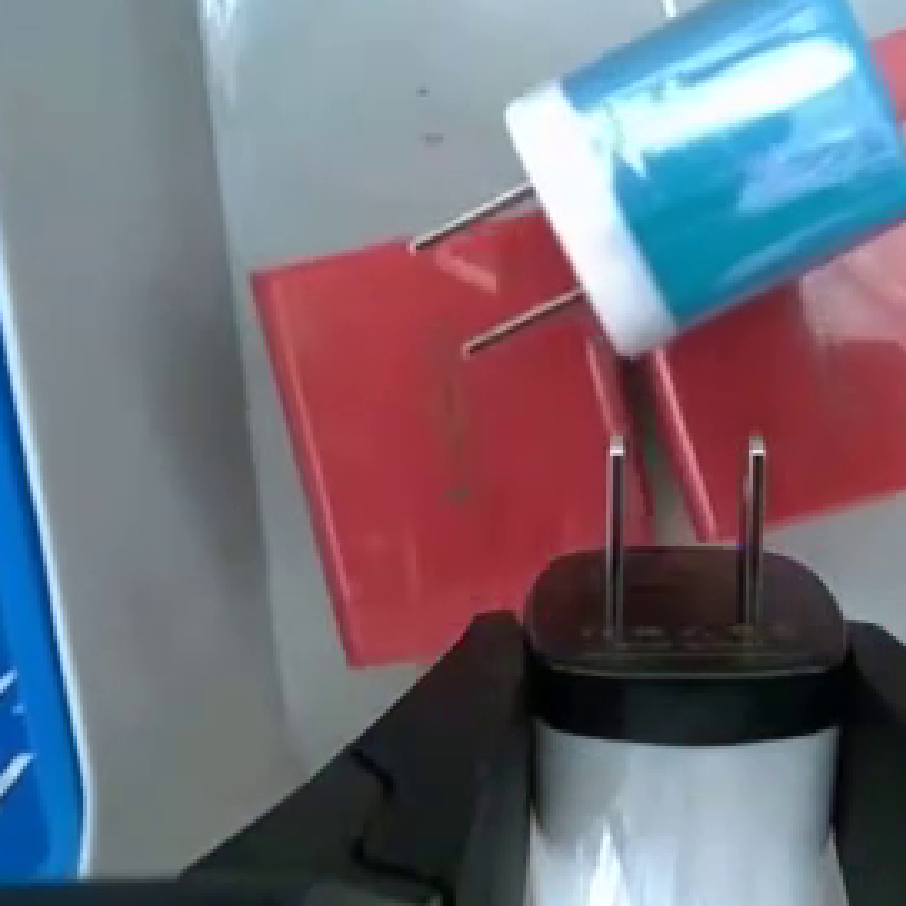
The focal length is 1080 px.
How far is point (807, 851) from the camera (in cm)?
9.4
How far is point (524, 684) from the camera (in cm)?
9.3
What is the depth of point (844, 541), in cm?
17.1
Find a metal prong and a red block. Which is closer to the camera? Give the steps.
Metal prong: pixel (751, 614), depth ≈ 9.7 cm
Red block: pixel (448, 444), depth ≈ 13.9 cm
Compare the depths: 9.7 < 13.9
Closer to the camera: metal prong
